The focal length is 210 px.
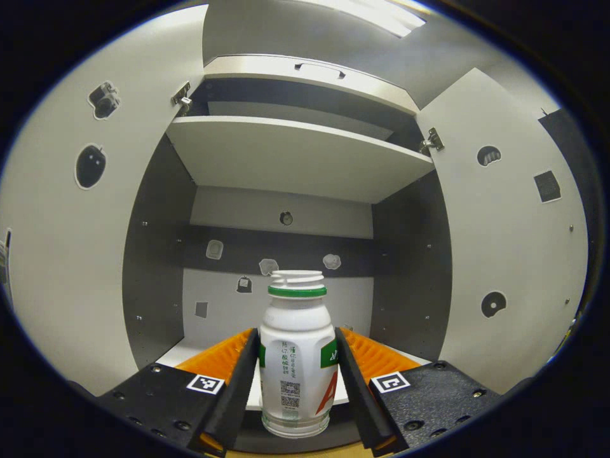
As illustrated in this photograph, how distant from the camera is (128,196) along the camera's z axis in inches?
6.21

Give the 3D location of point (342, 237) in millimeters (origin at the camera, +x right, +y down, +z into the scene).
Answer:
(95, 25, 508)

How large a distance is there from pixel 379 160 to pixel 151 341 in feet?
1.716

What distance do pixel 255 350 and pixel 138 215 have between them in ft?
0.757

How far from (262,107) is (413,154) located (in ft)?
1.113

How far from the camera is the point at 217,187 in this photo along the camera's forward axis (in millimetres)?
459

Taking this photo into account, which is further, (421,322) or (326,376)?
(421,322)

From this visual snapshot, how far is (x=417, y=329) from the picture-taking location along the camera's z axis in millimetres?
312

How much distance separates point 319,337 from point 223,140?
0.331 meters

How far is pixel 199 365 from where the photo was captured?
74mm

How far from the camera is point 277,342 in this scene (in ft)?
0.337

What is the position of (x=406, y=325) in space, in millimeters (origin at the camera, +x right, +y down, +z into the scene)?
(220, 231, 349)

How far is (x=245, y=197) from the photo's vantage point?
471mm

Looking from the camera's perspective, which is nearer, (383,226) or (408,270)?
(408,270)

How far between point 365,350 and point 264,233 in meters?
0.395

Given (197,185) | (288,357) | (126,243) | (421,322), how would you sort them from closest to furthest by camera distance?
(288,357), (126,243), (421,322), (197,185)

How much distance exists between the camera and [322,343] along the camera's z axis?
106mm

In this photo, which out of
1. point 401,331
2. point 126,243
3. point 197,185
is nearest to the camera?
point 126,243

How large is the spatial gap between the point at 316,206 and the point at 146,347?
0.497 metres

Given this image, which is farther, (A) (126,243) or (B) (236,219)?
(B) (236,219)

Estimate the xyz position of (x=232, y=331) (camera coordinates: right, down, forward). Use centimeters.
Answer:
(-16.6, 27.1, 39.8)

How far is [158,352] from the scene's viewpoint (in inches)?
8.35

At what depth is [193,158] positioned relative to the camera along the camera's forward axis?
328 millimetres
